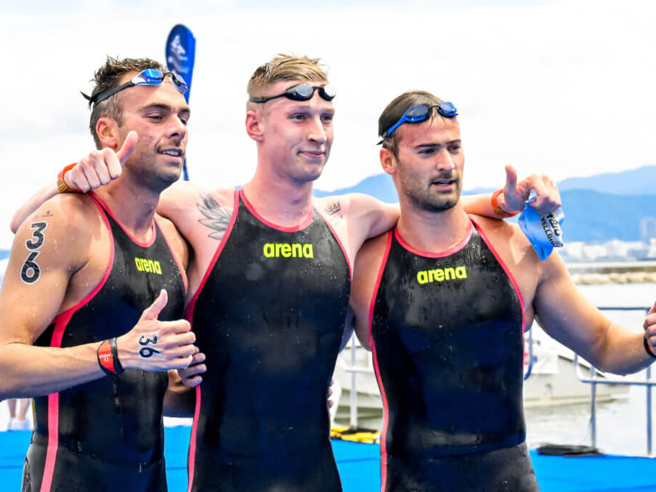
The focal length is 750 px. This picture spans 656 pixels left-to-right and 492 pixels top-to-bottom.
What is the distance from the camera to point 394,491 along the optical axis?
3.73 metres

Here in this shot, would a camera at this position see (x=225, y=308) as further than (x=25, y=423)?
No

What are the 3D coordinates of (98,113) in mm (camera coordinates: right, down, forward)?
(-1051, -606, 3452)

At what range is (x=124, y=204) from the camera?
10.8ft

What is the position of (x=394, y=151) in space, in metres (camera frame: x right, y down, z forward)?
(0.35, -0.50, 3.99)

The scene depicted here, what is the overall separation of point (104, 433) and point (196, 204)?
3.76ft

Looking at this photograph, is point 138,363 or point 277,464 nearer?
point 138,363

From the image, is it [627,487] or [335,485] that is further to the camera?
[627,487]

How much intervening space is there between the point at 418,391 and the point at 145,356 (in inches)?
61.3

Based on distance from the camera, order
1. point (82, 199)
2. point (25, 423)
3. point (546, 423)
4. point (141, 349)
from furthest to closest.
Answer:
point (546, 423) → point (25, 423) → point (82, 199) → point (141, 349)

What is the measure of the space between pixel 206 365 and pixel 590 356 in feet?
6.83

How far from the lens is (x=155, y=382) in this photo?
331cm

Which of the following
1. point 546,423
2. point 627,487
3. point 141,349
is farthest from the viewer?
point 546,423

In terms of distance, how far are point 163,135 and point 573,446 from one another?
6.47m

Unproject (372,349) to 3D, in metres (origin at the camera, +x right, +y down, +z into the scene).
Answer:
(0.23, 0.54, 3.94)

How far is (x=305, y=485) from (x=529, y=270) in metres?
1.60

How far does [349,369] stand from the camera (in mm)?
8954

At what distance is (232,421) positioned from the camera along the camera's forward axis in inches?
135

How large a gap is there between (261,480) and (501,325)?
1416mm

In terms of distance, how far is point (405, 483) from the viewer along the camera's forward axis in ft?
12.1

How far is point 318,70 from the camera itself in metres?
3.74

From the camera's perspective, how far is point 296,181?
11.9 ft

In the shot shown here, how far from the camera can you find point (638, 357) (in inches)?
150
